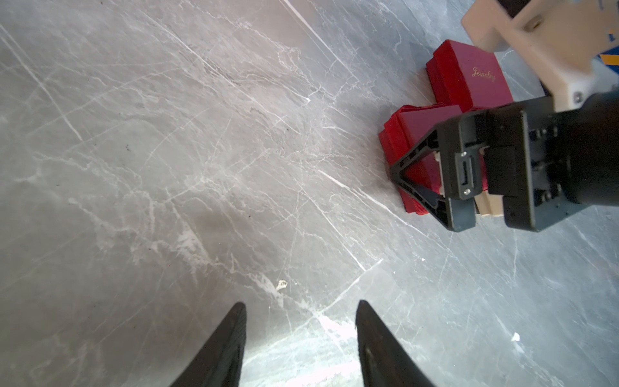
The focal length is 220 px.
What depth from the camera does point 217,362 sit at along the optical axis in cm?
6.3

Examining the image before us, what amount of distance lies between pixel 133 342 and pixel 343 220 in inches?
6.10

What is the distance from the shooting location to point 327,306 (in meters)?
0.163

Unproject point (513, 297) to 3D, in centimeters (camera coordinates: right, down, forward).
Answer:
(22.5, 10.8, 23.0)

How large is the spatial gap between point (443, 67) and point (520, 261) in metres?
0.228

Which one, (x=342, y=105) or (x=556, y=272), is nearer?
(x=342, y=105)

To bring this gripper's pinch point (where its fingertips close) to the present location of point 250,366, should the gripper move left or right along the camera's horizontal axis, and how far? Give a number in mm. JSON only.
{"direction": "left", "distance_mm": 33}

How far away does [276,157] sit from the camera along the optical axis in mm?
180

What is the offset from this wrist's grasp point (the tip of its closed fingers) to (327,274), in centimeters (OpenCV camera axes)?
(1.9, 1.1, 7.4)

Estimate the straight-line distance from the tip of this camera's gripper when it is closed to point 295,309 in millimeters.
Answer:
67

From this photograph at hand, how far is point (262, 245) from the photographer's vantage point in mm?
158

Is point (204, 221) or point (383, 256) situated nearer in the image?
point (204, 221)

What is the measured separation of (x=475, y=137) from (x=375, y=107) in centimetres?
12.0

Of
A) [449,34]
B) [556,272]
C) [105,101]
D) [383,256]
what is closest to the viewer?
[105,101]

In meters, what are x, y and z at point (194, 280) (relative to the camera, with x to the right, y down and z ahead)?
(-0.069, 0.054, 0.139)

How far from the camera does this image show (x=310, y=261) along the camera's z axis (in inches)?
6.58

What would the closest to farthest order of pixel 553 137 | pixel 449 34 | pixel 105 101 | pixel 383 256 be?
pixel 553 137 < pixel 105 101 < pixel 383 256 < pixel 449 34

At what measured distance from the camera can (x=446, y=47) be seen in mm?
253

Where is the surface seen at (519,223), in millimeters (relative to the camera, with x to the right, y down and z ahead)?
(123, 18, 122)

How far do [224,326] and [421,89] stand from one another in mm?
305

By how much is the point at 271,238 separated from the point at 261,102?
0.109 metres

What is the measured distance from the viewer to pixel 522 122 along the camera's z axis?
112 millimetres

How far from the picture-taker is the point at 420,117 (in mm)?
195

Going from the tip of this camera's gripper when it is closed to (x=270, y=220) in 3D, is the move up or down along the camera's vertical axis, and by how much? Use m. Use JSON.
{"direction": "up", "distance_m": 0.029}

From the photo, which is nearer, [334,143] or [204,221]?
[204,221]

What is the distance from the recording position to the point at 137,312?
4.94 inches

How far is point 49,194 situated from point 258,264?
12.8 cm
